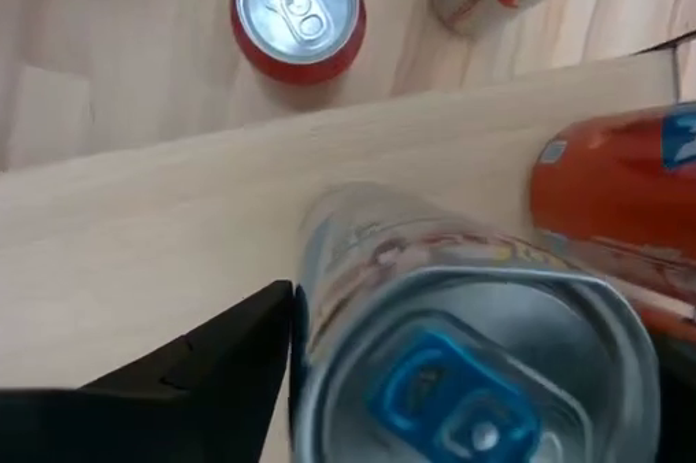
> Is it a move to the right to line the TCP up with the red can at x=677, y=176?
Yes.
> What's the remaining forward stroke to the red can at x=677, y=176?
1.7 centimetres.
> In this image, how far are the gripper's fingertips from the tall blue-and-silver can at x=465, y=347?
4.9 centimetres.
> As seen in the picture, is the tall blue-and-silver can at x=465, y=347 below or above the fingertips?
Below.
